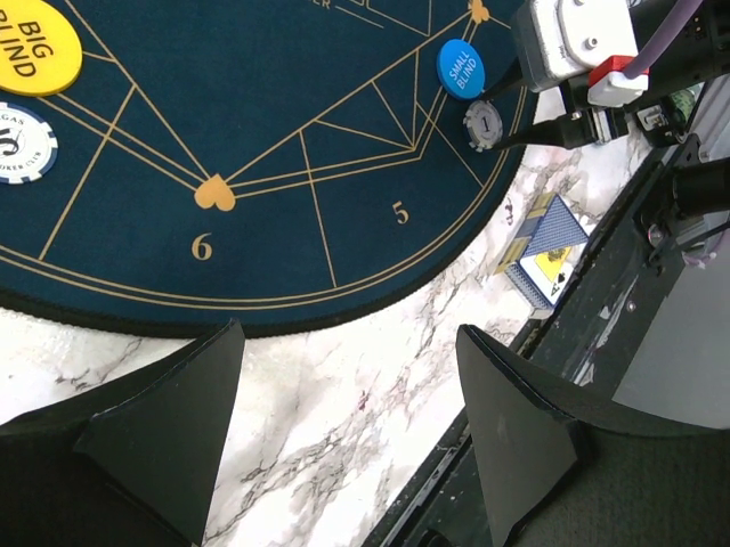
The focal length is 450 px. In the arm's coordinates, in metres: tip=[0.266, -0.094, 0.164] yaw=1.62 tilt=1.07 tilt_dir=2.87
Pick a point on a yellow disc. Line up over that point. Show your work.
Yellow disc: pixel (41, 54)
Where the gripper would land: (238, 332)
Gap right in the picture: about -0.109 m
Gap up in the picture: about 0.142 m
Picture right, in the arm's axes = (cos(yaw), sin(yaw)) = (cos(1.62), sin(1.62)) = (-0.049, 0.999)
Picture up, in the arm's axes = (-sin(yaw), cos(yaw)) = (-0.999, -0.049)
Move = gap right * picture right + gap up * picture up = -0.109 * (-0.049, 0.999) + 0.142 * (-0.999, -0.049) = (-0.137, -0.116) m
Target = tip + move = (0.266, -0.094) + (-0.137, -0.116) = (0.129, -0.210) m
Distance to move = sqrt((-0.137)^2 + (-0.116)^2) = 0.180 m
Lined up before the move (within 0.02 m)? 0.180 >= 0.02, so no
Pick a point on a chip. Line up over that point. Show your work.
Chip: pixel (29, 145)
Where the gripper would land: (238, 332)
Gap right in the picture: about -0.111 m
Gap up in the picture: about 0.095 m
Picture right, in the arm's axes = (cos(yaw), sin(yaw)) = (cos(1.62), sin(1.62)) = (-0.049, 0.999)
Picture up, in the arm's axes = (-sin(yaw), cos(yaw)) = (-0.999, -0.049)
Move = gap right * picture right + gap up * picture up = -0.111 * (-0.049, 0.999) + 0.095 * (-0.999, -0.049) = (-0.089, -0.116) m
Target = tip + move = (0.266, -0.094) + (-0.089, -0.116) = (0.177, -0.210) m
Distance to move = sqrt((-0.089)^2 + (-0.116)^2) = 0.146 m
Lined up before the move (within 0.02 m)? 0.146 >= 0.02, so no
